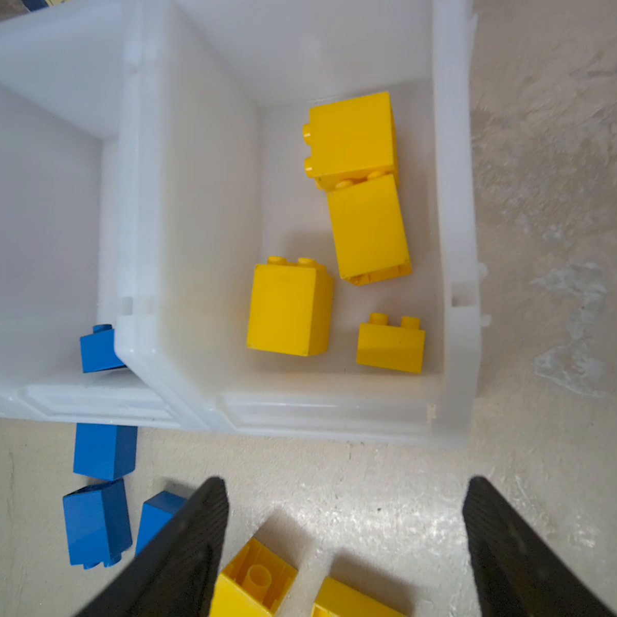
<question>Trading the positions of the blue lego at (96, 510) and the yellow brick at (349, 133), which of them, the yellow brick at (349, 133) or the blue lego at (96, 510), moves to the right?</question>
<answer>The blue lego</answer>
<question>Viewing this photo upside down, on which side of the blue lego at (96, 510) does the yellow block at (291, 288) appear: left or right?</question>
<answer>Left</answer>
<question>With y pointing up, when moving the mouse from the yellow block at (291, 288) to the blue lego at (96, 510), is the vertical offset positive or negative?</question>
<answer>Negative</answer>
